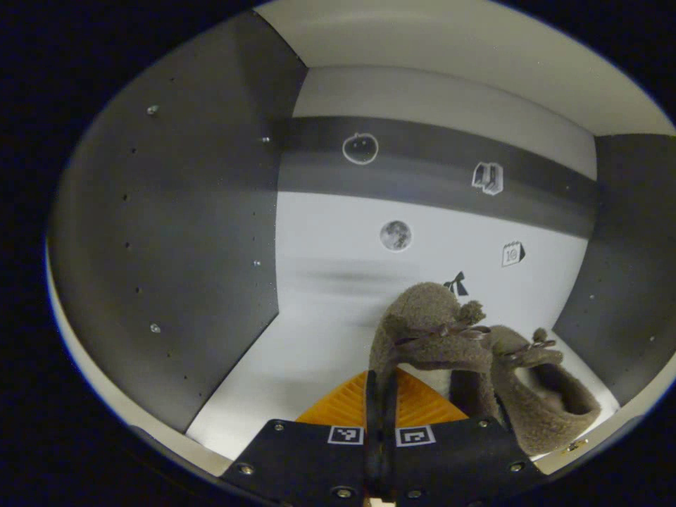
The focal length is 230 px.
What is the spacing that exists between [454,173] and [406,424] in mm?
284

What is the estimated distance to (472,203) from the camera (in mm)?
241

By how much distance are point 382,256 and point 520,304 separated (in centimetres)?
24.6

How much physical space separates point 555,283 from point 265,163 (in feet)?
1.557

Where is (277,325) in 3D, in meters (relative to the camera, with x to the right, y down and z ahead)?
(-0.097, 0.125, 0.326)

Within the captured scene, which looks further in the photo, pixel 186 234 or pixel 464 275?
pixel 464 275

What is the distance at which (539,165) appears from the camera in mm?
196

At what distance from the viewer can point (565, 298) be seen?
0.775 ft

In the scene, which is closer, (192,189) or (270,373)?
(192,189)

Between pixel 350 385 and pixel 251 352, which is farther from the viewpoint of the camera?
pixel 251 352

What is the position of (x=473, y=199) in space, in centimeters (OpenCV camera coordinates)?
(16.8, -8.0, 23.9)

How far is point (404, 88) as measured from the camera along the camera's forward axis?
21.1cm

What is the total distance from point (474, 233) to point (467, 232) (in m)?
0.010

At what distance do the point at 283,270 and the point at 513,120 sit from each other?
0.422 metres

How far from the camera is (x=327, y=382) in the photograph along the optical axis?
0.718 ft

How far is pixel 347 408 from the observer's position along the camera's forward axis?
84 mm

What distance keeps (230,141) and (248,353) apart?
10.87 inches

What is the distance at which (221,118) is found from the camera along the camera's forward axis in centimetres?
13.8

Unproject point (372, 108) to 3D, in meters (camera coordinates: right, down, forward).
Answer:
(0.035, -0.211, 0.230)

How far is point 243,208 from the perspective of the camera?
219mm

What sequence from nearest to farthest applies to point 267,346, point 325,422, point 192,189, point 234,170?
point 325,422 → point 192,189 → point 234,170 → point 267,346

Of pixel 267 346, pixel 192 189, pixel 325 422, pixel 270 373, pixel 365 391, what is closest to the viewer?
pixel 325 422

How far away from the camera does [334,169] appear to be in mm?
265
